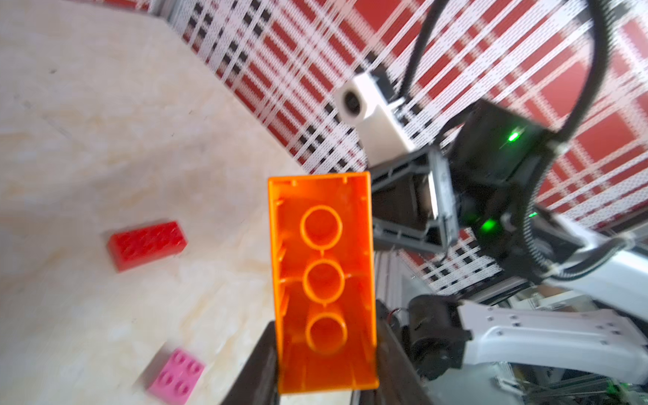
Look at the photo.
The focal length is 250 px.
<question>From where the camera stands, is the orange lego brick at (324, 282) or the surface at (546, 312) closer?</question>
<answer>The orange lego brick at (324, 282)</answer>
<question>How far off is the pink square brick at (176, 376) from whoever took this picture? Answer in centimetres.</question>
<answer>Approximately 22.1 cm</answer>
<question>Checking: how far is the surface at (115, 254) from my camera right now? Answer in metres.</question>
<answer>Approximately 0.248 m</answer>
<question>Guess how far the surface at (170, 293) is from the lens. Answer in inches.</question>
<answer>Approximately 10.6 in</answer>
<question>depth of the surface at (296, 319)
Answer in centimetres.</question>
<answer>Approximately 8.8 cm</answer>
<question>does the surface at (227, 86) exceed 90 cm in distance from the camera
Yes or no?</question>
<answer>No</answer>
